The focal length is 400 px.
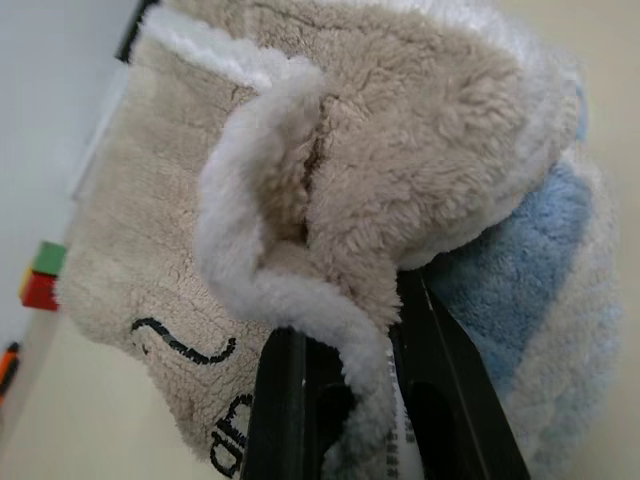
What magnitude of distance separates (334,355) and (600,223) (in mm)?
69

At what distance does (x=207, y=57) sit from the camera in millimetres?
85

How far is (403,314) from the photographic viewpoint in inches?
2.53

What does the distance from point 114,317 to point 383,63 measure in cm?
9.1

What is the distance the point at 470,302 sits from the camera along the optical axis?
3.53 inches

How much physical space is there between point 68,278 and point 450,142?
0.357 ft

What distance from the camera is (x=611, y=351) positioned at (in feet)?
0.264

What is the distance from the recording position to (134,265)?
107 millimetres

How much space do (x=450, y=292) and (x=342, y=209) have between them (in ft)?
0.138

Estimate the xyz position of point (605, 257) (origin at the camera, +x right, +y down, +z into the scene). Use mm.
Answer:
(63, 4, 85)

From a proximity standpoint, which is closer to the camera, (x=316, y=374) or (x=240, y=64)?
(x=316, y=374)

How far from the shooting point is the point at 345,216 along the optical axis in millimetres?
64

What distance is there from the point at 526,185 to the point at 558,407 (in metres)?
0.046

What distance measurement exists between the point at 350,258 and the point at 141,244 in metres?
0.068

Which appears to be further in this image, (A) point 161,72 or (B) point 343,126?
(A) point 161,72

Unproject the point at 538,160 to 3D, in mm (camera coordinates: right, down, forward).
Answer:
(37, -13, 66)

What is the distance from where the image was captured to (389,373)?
6.2 cm

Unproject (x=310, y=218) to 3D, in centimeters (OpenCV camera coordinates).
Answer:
(-0.1, -0.4, 6.8)

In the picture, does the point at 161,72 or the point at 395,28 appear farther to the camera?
the point at 161,72

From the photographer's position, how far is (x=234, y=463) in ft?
0.300

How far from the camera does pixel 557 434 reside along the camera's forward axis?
7.8 centimetres
